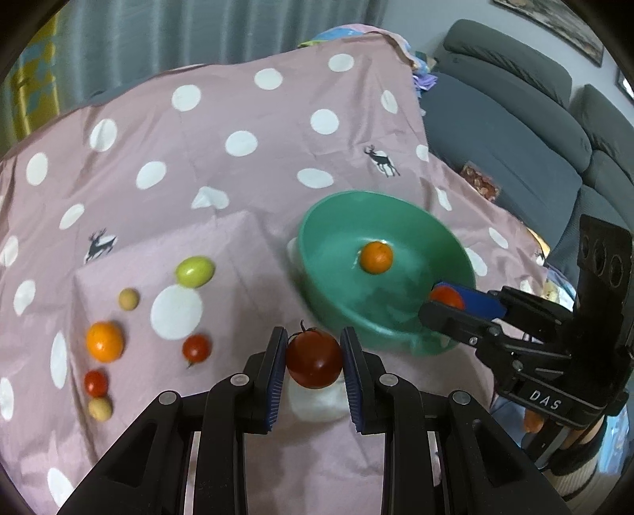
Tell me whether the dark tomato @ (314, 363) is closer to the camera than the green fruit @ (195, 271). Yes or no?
Yes
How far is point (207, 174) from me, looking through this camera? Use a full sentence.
The z-distance from the camera to point (207, 174) is 400 mm.
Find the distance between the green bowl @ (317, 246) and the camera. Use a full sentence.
Measured from the camera, the green bowl @ (317, 246) is 306 mm away.
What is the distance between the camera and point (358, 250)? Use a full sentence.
The camera depth at point (358, 250) is 332 mm.
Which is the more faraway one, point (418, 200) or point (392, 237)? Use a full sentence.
Of point (418, 200) and point (392, 237), the one farther from the camera is point (418, 200).
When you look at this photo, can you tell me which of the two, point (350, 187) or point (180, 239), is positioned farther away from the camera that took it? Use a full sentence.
When point (350, 187) and point (180, 239) are compared by camera distance, the farther is point (350, 187).
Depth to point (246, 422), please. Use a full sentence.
From the lens, point (246, 422) is about 64 mm away.
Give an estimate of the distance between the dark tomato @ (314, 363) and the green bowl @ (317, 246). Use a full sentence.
As the crow flies, the dark tomato @ (314, 363) to the green bowl @ (317, 246) is 216 mm.
